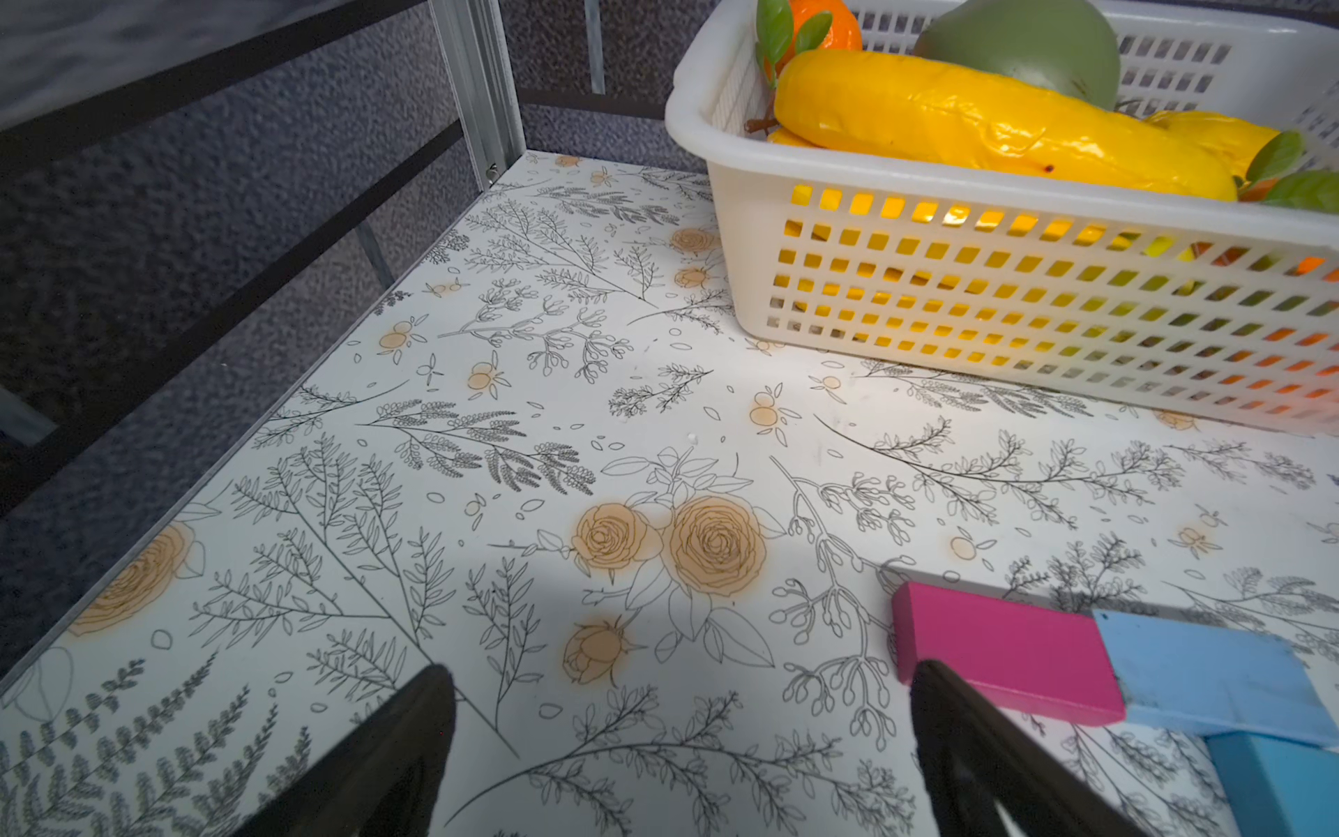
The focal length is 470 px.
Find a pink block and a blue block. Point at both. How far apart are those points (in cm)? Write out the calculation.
Pink block: pixel (1025, 652), depth ≈ 14.8 cm
Blue block: pixel (1206, 681), depth ≈ 14.5 cm
Difference in the image plane ≈ 5.5 cm
Depth difference = 14.8 - 14.5 = 0.3 cm
Straight-line distance = √(difference in the image plane² + depth difference²) = √(5.5² + 0.3²) = 5.5 cm
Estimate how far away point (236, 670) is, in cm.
15.2
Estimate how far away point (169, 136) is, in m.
0.21
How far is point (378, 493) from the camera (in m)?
0.19
